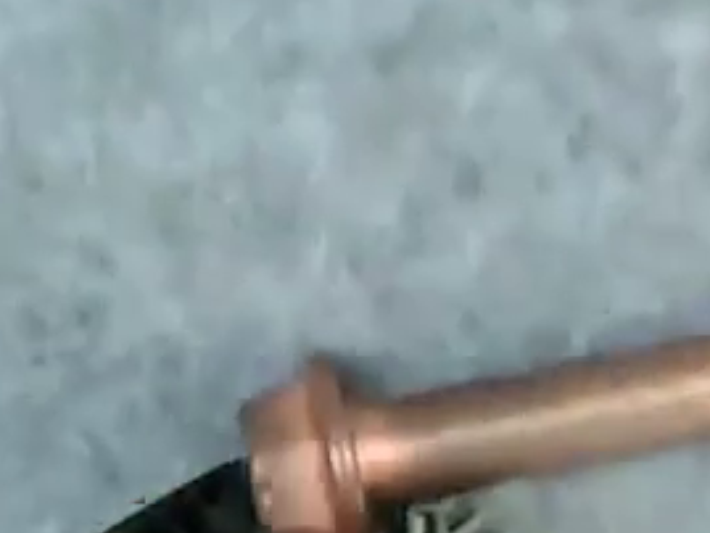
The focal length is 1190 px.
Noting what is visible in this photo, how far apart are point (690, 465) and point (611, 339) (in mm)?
19

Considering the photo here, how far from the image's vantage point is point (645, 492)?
128mm

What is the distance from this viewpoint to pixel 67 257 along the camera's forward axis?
108 mm

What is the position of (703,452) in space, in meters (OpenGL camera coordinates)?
(0.037, -0.020, -0.126)

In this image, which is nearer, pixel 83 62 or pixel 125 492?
pixel 83 62

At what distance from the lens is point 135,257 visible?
0.109 m

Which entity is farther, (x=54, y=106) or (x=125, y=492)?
(x=125, y=492)

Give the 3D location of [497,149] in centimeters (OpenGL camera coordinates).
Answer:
(1.3, 1.0, -10.7)

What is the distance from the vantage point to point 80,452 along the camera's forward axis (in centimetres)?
11.9

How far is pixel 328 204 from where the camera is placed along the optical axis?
108 mm

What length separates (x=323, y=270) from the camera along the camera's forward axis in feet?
0.366

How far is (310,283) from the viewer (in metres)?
0.112

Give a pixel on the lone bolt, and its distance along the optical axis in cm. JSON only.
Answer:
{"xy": [632, 397], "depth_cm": 11.6}

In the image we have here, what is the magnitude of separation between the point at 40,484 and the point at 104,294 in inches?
0.92

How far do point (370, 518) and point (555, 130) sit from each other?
41 mm

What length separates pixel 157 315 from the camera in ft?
0.367
